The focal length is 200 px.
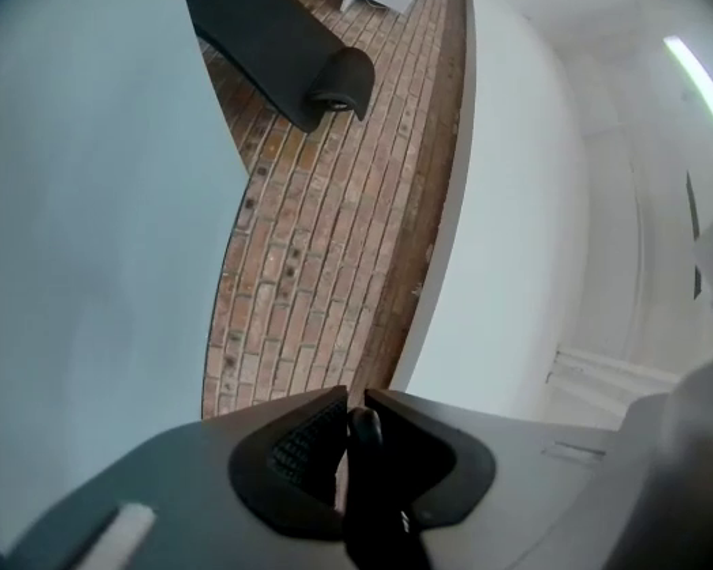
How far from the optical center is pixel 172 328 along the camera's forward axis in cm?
33.1

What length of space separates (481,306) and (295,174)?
2.670ft

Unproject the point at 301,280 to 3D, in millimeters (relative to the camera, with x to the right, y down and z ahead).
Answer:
(-175, -13, 640)

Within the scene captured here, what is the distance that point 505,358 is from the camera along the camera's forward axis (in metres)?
0.847

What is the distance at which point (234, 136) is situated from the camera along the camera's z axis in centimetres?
51.1

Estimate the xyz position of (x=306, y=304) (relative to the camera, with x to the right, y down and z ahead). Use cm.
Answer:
(-16.2, 6.2, 65.5)

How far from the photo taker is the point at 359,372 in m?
0.752

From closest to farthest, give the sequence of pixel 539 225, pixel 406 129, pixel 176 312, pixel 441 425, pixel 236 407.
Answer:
1. pixel 441 425
2. pixel 176 312
3. pixel 236 407
4. pixel 406 129
5. pixel 539 225

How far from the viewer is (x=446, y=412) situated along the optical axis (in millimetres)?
76

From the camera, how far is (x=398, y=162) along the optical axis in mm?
703

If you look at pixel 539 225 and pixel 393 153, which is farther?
pixel 539 225

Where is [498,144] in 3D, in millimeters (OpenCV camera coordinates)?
(618, -612, 692)

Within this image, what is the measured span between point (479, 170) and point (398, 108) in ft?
1.346

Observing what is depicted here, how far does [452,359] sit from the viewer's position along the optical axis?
2.344ft

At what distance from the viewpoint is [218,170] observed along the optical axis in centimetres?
34.9

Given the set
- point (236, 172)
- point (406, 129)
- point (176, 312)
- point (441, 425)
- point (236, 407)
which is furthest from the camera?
point (406, 129)

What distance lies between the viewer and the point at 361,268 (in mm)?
703

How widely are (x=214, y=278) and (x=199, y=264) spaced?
0.422 feet

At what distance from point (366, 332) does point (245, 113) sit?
2.852 feet

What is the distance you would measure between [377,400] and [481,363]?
0.905 metres

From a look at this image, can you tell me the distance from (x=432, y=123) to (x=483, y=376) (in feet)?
3.760

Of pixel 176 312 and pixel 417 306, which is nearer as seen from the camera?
pixel 176 312

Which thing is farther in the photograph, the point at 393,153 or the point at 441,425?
the point at 393,153
